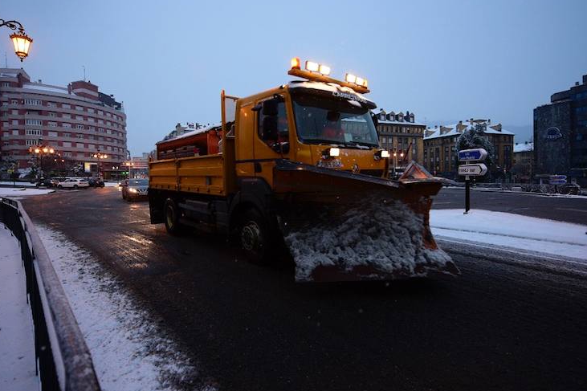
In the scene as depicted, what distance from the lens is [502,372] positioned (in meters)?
2.71

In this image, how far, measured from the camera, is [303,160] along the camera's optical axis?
15.9 feet

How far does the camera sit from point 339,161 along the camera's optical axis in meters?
5.00

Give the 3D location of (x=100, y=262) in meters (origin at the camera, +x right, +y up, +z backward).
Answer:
(-3.55, -1.23, -6.16)

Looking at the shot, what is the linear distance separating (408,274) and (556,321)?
5.17 ft

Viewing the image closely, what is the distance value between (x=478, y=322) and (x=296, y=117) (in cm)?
354

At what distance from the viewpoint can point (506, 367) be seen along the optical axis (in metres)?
2.77

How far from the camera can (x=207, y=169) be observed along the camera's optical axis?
267 inches

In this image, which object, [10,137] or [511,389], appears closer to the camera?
[511,389]

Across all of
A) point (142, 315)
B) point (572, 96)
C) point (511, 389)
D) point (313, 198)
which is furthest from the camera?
point (572, 96)

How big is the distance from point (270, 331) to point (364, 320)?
1.04 metres

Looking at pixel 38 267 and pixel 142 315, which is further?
pixel 142 315

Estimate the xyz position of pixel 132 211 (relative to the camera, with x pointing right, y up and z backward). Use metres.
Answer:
(-7.26, -0.69, -14.91)

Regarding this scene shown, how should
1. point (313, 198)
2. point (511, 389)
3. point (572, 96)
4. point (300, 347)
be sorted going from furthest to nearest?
1. point (572, 96)
2. point (313, 198)
3. point (300, 347)
4. point (511, 389)

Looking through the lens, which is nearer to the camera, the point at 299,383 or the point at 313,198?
the point at 299,383

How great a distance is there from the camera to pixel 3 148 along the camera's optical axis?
75.8 m

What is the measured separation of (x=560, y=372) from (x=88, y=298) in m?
5.15

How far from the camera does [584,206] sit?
55.7ft

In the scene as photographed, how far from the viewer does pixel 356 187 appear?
14.5ft

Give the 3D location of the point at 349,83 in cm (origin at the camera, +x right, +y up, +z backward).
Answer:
(109, 218, -626)

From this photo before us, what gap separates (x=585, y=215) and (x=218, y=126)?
47.7 ft

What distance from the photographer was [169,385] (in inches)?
103

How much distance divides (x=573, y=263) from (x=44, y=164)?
8054cm
